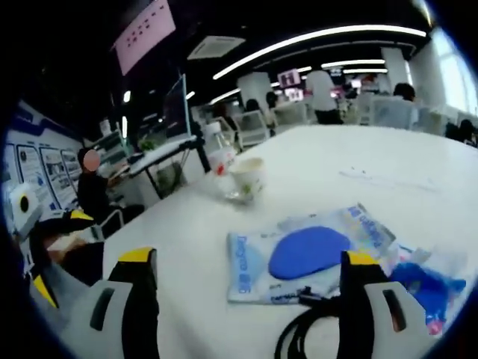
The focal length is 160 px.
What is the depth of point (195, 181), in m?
0.561
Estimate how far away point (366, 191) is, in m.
0.250
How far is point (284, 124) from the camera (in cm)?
206.1
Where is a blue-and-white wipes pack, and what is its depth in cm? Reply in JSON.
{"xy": [252, 284], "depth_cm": 16.3}
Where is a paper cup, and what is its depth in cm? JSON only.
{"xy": [248, 172], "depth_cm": 28.7}
